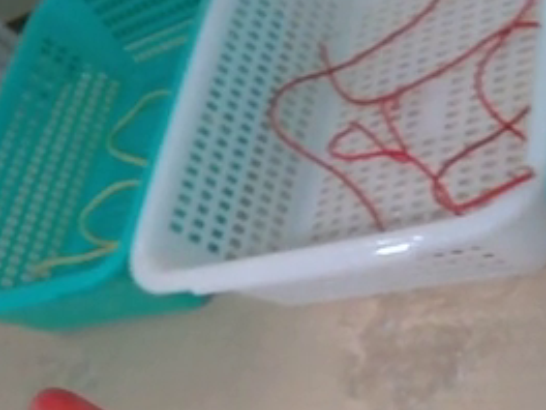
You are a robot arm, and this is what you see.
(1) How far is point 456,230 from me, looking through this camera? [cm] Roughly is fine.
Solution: around 35 cm
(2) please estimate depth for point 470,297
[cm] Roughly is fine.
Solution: around 46 cm
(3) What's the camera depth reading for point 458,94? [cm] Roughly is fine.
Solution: around 54 cm
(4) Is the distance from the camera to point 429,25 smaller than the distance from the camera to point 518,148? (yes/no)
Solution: no
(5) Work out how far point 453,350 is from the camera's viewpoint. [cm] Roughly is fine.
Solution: around 44 cm
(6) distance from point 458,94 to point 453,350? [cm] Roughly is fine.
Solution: around 18 cm
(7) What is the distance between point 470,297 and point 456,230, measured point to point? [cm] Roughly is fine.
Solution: around 12 cm
